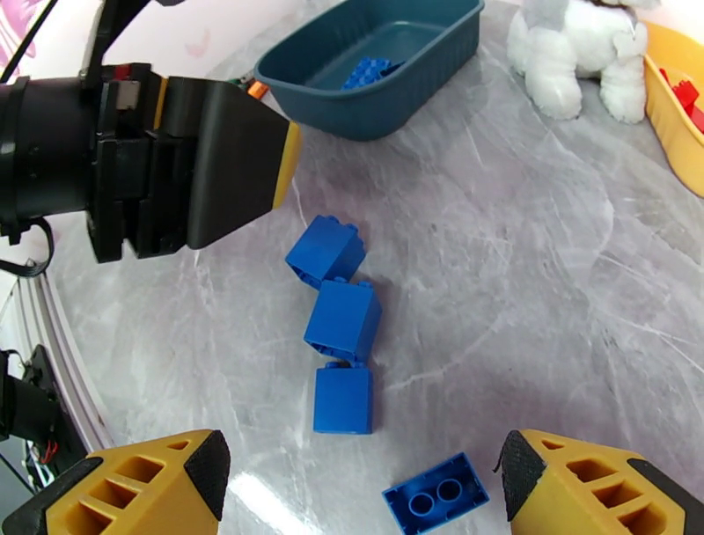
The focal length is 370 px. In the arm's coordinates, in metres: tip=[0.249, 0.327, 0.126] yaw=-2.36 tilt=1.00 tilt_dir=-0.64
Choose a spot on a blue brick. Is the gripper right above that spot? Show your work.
Blue brick: pixel (445, 491)
Spot straight below the gripper: (411, 455)
Error right in the image ≈ 0.020 m
Error up in the image ≈ -0.021 m
Image right, in the arm's axes = (cos(yaw), sin(yaw)) = (cos(-2.36), sin(-2.36)) = (-0.710, -0.704)
Image up, in the arm's axes = (-sin(yaw), cos(yaw)) = (0.704, -0.710)
Move = error right · image right + error up · image up = 0.020 · (-0.710, -0.704) + (-0.021) · (0.704, -0.710) = (-0.029, 0.001) m
Target = tip + move = (0.249, 0.327) + (-0.029, 0.001) = (0.220, 0.328) m
Length of the move = √((-0.029)² + 0.001²) = 0.029 m
Lined up (within 0.02 m)? 0.029 ≥ 0.02, so no
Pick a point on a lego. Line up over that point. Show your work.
Lego: pixel (328, 252)
Spot straight below the gripper: (411, 455)
Error right in the image ≈ -0.041 m
Error up in the image ≈ 0.120 m
Image right, in the arm's axes = (cos(yaw), sin(yaw)) = (cos(-2.36), sin(-2.36)) = (-0.710, -0.704)
Image up, in the arm's axes = (-sin(yaw), cos(yaw)) = (0.704, -0.710)
Move = error right · image right + error up · image up = -0.041 · (-0.710, -0.704) + 0.120 · (0.704, -0.710) = (0.114, -0.056) m
Target = tip + move = (0.249, 0.327) + (0.114, -0.056) = (0.363, 0.271) m
Length of the move = √(0.114² + (-0.056)²) = 0.127 m
Lined up before moving (within 0.02 m)? 0.127 ≥ 0.02, so no
